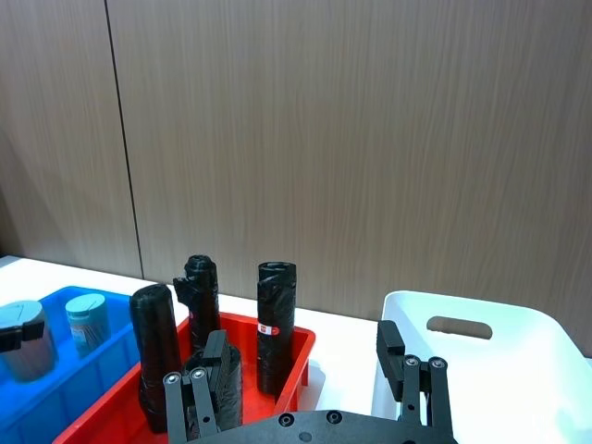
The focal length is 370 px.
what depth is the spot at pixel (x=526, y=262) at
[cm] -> 51.6
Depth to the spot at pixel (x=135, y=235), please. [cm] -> 72.1
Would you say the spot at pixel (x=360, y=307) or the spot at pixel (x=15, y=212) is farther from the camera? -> spot at pixel (x=15, y=212)
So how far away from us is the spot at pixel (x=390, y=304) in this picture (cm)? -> 46.8
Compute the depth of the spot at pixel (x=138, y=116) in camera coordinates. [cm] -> 63.9
